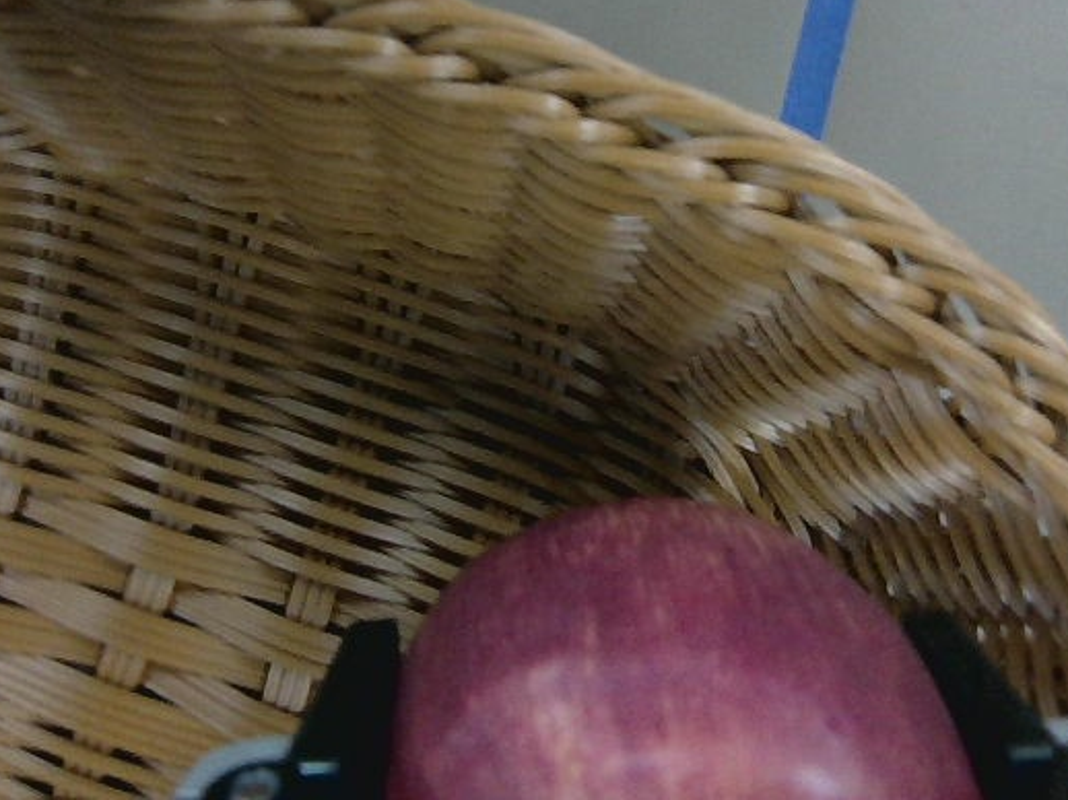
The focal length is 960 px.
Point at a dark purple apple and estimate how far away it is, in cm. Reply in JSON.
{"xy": [650, 646], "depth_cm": 11.3}
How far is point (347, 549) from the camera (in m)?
0.192
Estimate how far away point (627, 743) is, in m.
0.106
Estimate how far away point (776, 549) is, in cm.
13.1
